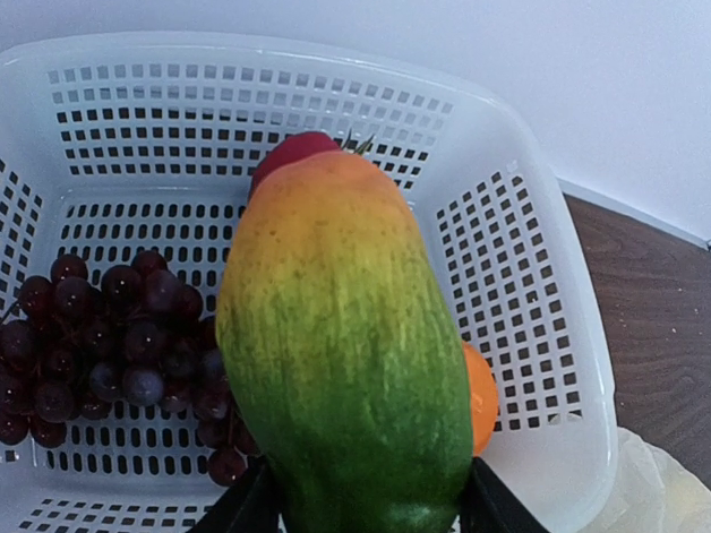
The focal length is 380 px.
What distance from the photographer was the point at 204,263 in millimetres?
225

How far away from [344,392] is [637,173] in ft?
1.691

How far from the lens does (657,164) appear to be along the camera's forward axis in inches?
14.80

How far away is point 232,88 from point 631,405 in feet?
1.447

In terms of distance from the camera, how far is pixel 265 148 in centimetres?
23.0

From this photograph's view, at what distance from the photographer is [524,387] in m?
0.200

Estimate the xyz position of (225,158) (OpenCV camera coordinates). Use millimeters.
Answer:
(-83, -69, 230)

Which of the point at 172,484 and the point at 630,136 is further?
the point at 630,136

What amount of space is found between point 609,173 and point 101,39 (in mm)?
523

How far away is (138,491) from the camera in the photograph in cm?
16.0

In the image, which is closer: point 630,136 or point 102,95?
point 102,95

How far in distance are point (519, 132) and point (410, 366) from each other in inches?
8.05

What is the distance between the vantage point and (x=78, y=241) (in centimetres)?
20.2

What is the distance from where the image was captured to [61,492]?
0.139m

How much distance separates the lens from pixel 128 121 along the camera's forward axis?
0.619ft

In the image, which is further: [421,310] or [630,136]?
[630,136]

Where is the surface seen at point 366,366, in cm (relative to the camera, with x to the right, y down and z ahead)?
(0.2, 1.9, 7.3)

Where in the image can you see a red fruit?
(293, 153)
